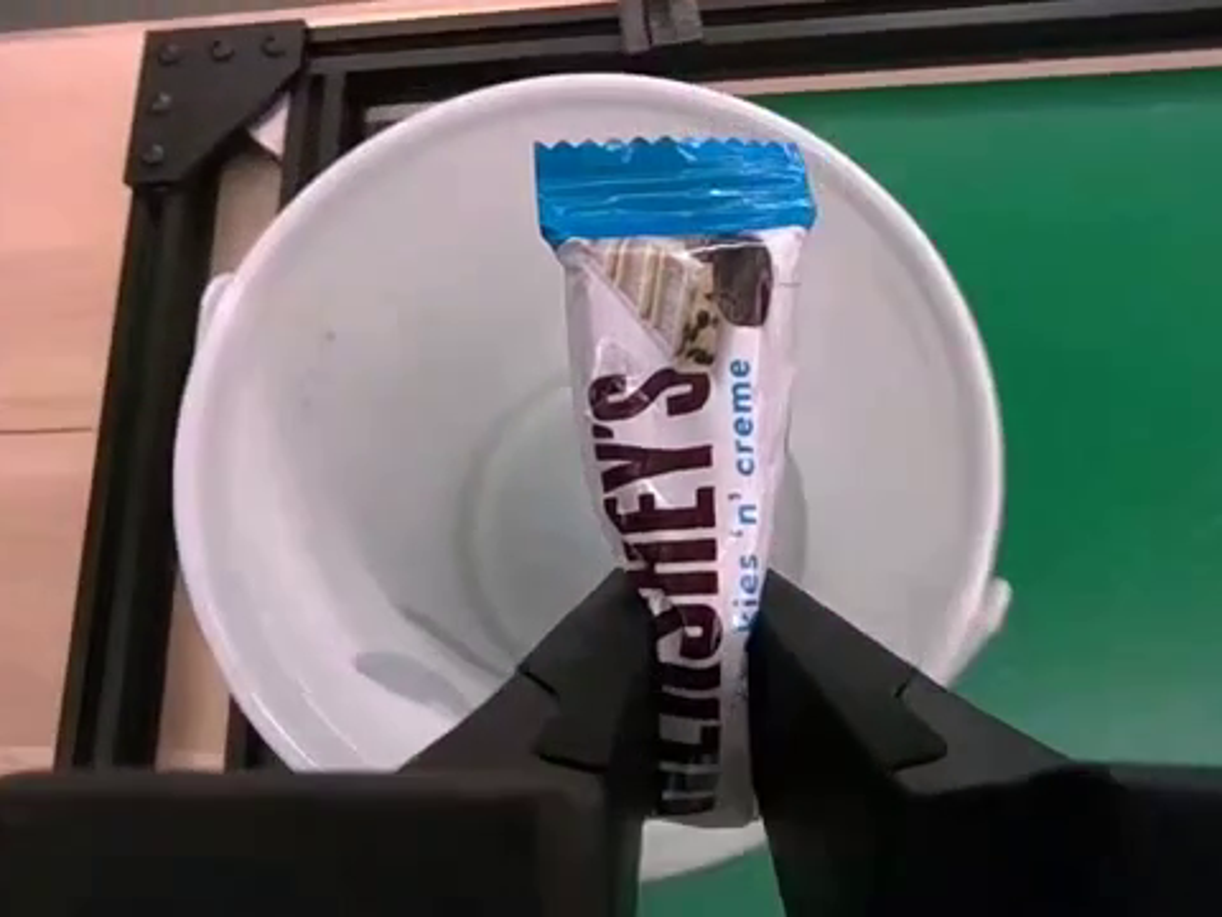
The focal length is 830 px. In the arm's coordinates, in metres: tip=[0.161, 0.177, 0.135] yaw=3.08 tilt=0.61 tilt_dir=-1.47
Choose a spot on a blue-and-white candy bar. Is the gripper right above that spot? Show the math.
Blue-and-white candy bar: pixel (673, 406)
Going straight down, the gripper lands at: (702, 609)
Error right in the picture: about -0.002 m
Error up in the picture: about 0.017 m
Picture right, in the arm's axes = (cos(yaw), sin(yaw)) = (cos(3.08), sin(3.08)) = (-0.998, 0.062)
Picture up, in the arm's axes = (-sin(yaw), cos(yaw)) = (-0.062, -0.998)
Move = error right * picture right + error up * picture up = -0.002 * (-0.998, 0.062) + 0.017 * (-0.062, -0.998) = (0.001, -0.017) m
Target = tip + move = (0.161, 0.177) + (0.001, -0.017) = (0.162, 0.160) m
Distance to move = sqrt(0.001^2 + (-0.017)^2) = 0.017 m
Lined up (within 0.02 m)? 0.017 < 0.02, so yes
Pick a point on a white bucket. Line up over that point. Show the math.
White bucket: pixel (316, 459)
Going straight down, the gripper lands at: (702, 609)
Error right in the picture: about -0.082 m
Error up in the picture: about 0.036 m
Picture right, in the arm's axes = (cos(yaw), sin(yaw)) = (cos(3.08), sin(3.08)) = (-0.998, 0.062)
Picture up, in the arm's axes = (-sin(yaw), cos(yaw)) = (-0.062, -0.998)
Move = error right * picture right + error up * picture up = -0.082 * (-0.998, 0.062) + 0.036 * (-0.062, -0.998) = (0.080, -0.041) m
Target = tip + move = (0.161, 0.177) + (0.080, -0.041) = (0.241, 0.136) m
Distance to move = sqrt(0.080^2 + (-0.041)^2) = 0.090 m
Lined up before the move (within 0.02 m)? 0.090 >= 0.02, so no
